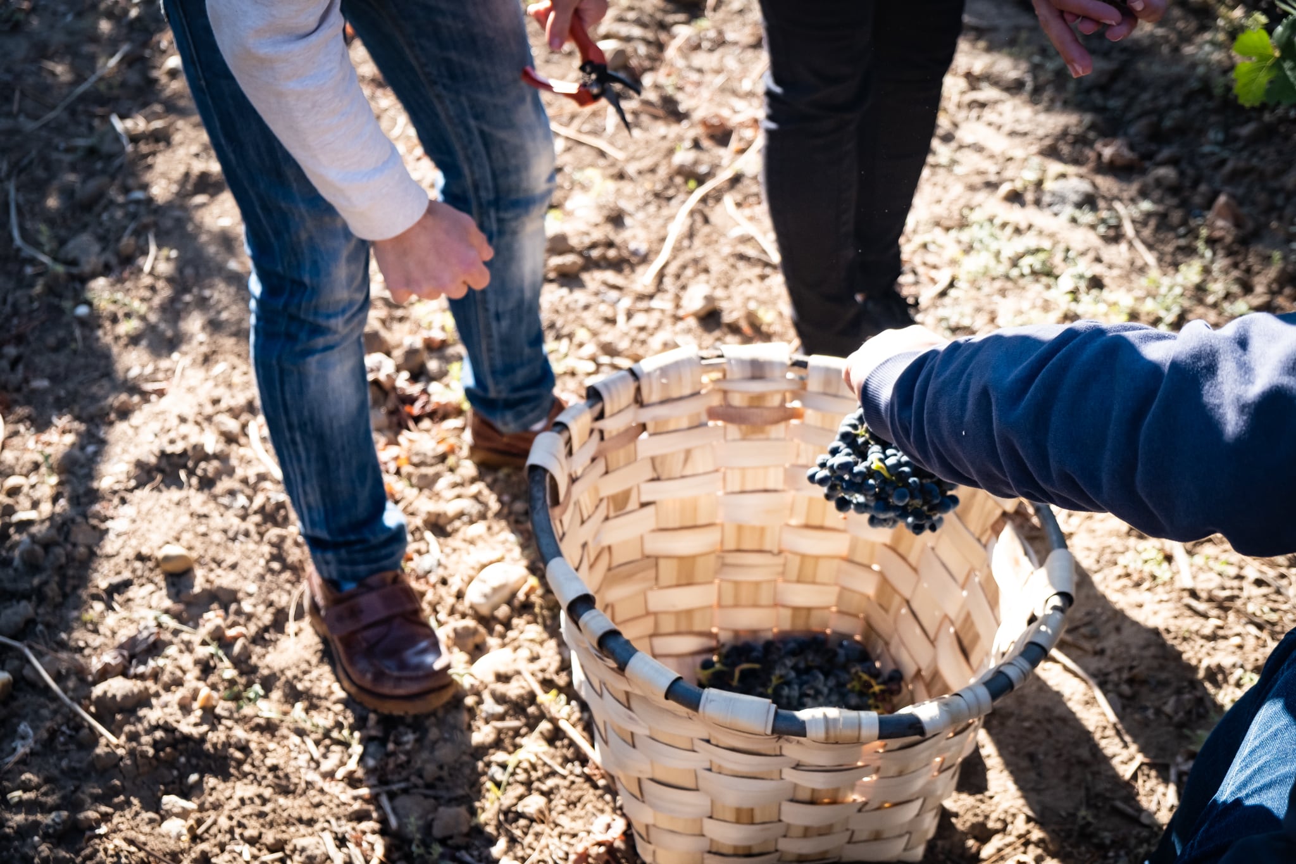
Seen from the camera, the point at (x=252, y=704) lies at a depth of 173.6 centimetres.
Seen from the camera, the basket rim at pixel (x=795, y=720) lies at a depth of 131.6 centimetres.
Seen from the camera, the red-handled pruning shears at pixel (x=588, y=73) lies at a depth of 168.2 centimetres.
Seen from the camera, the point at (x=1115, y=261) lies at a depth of 226.9 centimetres.
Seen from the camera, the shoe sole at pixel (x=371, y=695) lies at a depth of 171.4 centimetres.
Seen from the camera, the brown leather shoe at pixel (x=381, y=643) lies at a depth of 172.2 centimetres.
